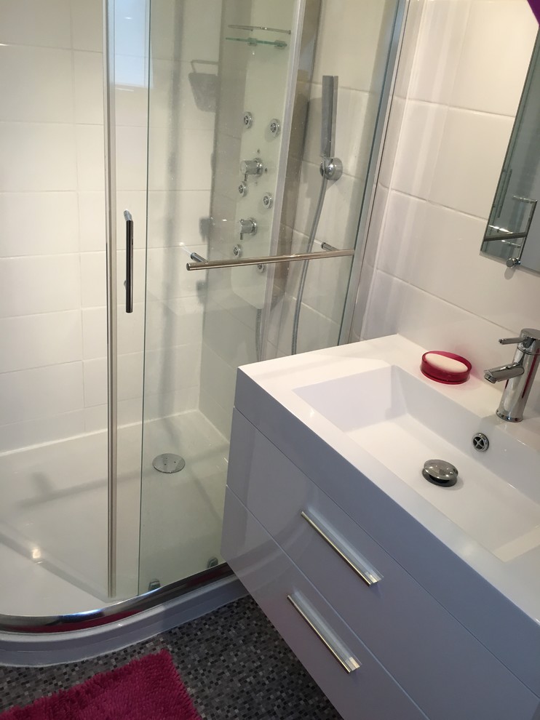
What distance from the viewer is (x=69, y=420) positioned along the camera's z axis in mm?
2322

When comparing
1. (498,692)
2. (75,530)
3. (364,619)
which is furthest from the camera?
(75,530)

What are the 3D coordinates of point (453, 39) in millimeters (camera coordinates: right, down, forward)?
(391, -682, 1312)

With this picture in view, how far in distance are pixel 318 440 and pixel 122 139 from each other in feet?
2.37

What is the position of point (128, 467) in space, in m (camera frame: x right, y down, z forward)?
(-0.36, 0.28, 1.59)

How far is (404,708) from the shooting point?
105 centimetres

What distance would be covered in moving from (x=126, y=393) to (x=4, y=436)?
0.95m

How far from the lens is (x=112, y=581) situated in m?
1.68

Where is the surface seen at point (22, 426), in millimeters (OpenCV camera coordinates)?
(-891, 240, 2225)

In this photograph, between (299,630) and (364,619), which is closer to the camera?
(364,619)

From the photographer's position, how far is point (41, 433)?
2.28 metres

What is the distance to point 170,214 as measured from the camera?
4.50 ft

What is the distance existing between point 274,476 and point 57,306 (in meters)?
1.16

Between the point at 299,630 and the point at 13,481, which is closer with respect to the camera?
the point at 299,630

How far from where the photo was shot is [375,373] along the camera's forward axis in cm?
140

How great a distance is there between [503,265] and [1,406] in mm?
1705

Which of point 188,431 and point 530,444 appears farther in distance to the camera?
point 188,431

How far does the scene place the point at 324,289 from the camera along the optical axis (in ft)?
5.52

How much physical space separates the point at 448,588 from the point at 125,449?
906mm

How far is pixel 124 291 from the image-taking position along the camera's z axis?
1.40m

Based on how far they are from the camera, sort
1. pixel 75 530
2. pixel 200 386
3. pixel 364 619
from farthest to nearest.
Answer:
pixel 75 530 → pixel 200 386 → pixel 364 619

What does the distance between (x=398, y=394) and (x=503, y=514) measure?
1.24 ft

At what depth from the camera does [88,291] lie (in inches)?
83.7
